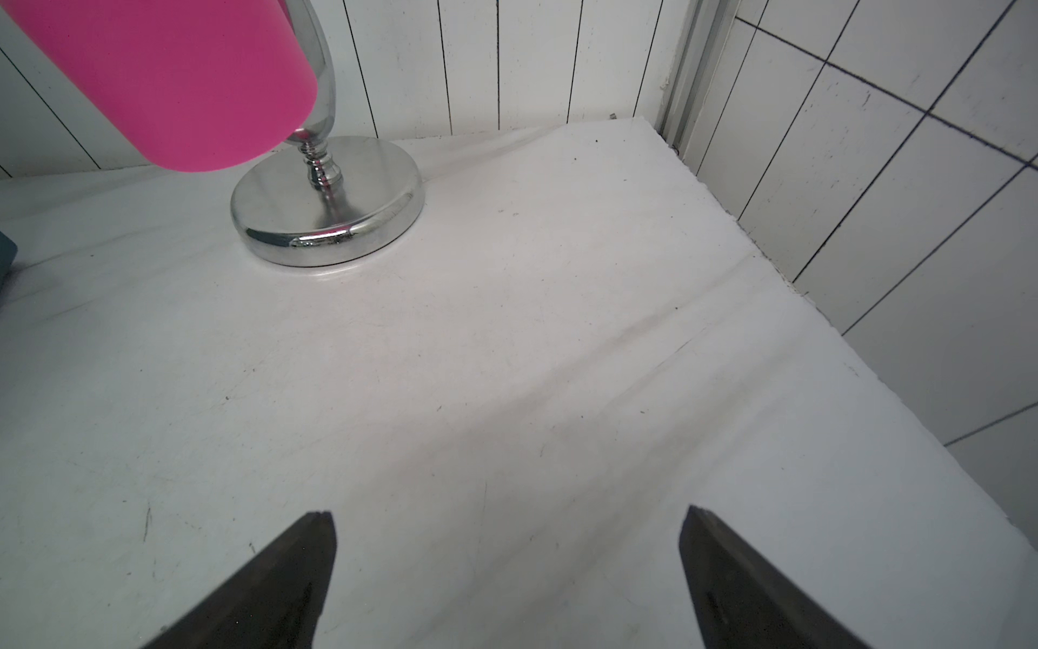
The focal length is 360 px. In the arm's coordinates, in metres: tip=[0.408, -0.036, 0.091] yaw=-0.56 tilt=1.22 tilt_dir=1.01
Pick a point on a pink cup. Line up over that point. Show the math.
Pink cup: at (168, 73)
Spot straight below the gripper: (507, 589)
Error right in the image ≈ -0.122 m
Error up in the image ≈ 0.119 m
Image right, in the arm's axes = (cos(yaw), sin(yaw)) = (cos(-0.56), sin(-0.56)) = (0.847, -0.531)
Image up, in the arm's axes = (-sin(yaw), cos(yaw)) = (0.531, 0.847)
Move = error right × image right + error up × image up = -0.122 × (0.847, -0.531) + 0.119 × (0.531, 0.847) = (-0.040, 0.166) m
New position = tip + move = (0.408, -0.036) + (-0.040, 0.166) = (0.368, 0.130) m
Distance to move = √((-0.040)² + 0.166²) = 0.171 m
Lined up to begin with (within 0.02 m)? 0.171 ≥ 0.02, so no
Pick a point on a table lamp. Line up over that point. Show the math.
Table lamp: at (326, 213)
Spot straight below the gripper: (507, 589)
Error right in the image ≈ -0.137 m
Error up in the image ≈ 0.213 m
Image right, in the arm's axes = (cos(yaw), sin(yaw)) = (cos(-0.56), sin(-0.56)) = (0.847, -0.531)
Image up, in the arm's axes = (-sin(yaw), cos(yaw)) = (0.531, 0.847)
Move = error right × image right + error up × image up = -0.137 × (0.847, -0.531) + 0.213 × (0.531, 0.847) = (-0.003, 0.253) m
New position = tip + move = (0.408, -0.036) + (-0.003, 0.253) = (0.405, 0.217) m
Distance to move = √((-0.003)² + 0.253²) = 0.253 m
Lined up to begin with (within 0.02 m)? 0.253 ≥ 0.02, so no
